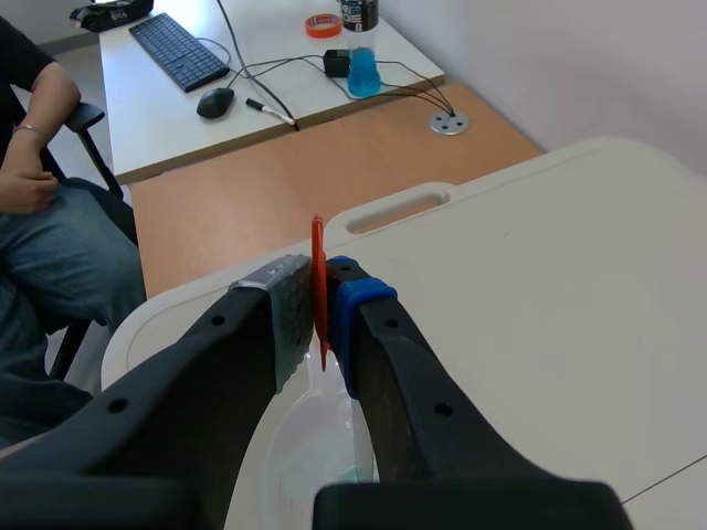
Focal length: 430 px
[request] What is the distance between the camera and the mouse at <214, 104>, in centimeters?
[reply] 88.1
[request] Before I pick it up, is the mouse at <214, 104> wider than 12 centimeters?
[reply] no
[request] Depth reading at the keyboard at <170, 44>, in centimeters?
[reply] 107.6
